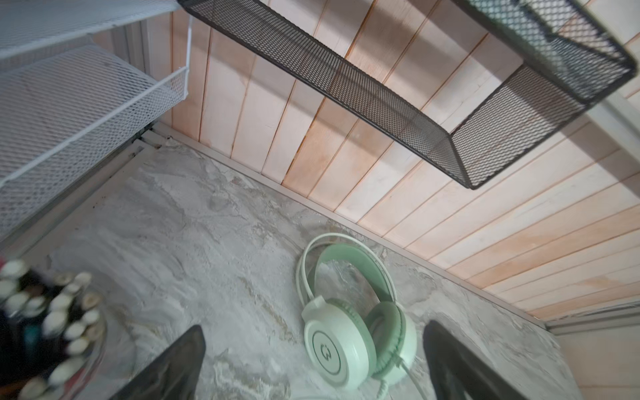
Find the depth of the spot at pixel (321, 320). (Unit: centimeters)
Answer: Roughly 28.9cm.
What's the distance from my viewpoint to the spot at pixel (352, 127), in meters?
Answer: Its depth is about 0.391m.
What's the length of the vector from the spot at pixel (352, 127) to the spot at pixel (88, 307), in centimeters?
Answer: Roughly 37.6cm.
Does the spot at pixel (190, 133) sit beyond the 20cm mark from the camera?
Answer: yes
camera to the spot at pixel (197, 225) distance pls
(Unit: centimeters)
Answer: Its depth is about 35.6cm.
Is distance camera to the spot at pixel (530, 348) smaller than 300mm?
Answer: no
